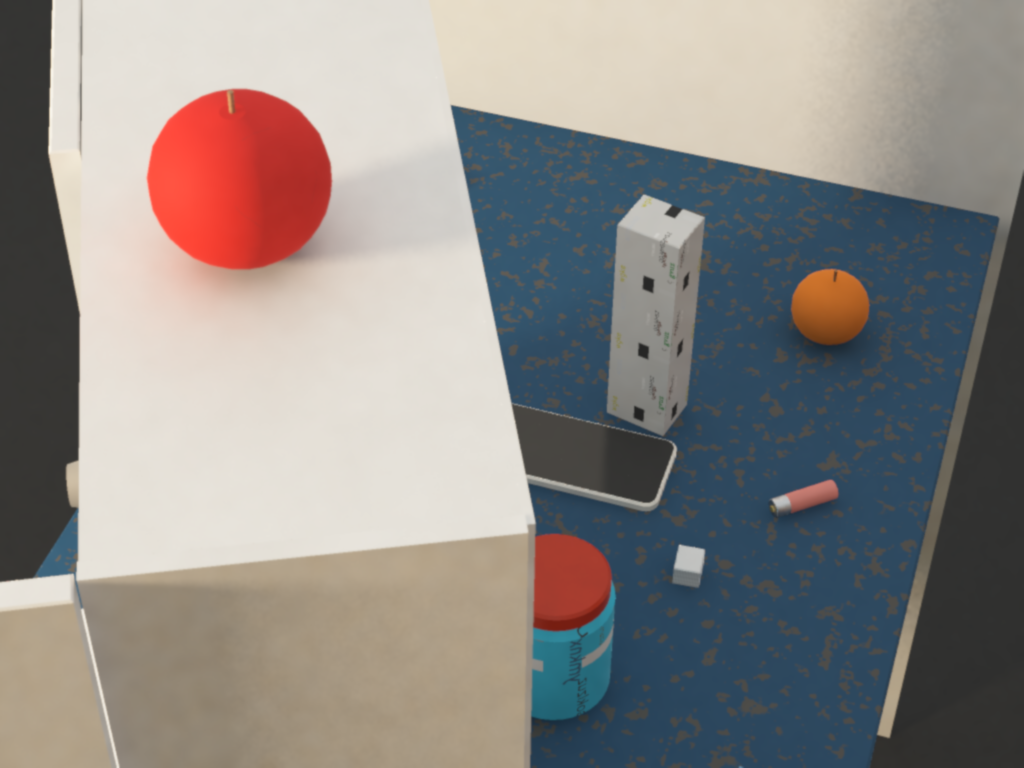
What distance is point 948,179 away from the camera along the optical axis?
5.568 ft

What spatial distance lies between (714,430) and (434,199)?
2.138ft

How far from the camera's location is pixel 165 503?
30.86 inches

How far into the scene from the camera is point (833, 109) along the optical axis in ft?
5.530

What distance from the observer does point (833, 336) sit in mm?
1566

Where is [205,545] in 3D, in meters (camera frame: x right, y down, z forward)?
(-0.116, 0.061, 0.769)

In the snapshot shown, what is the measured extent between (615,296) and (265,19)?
0.497 metres

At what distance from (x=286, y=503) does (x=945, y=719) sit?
1604 mm

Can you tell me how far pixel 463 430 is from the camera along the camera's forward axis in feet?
2.667

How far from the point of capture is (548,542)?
1.305 m

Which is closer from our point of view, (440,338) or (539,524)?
(440,338)

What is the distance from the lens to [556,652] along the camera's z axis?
4.202 feet

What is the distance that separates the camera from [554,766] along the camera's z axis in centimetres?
131.3

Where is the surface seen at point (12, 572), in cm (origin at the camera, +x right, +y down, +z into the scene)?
(-58.9, 22.2, 238.9)

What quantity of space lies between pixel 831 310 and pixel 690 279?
168mm

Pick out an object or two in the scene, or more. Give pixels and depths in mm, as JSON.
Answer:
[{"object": "jar", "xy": [570, 627], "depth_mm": 1270}, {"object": "battery", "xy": [803, 498], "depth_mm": 1462}]

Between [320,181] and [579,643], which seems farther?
[579,643]

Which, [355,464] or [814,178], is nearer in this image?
[355,464]
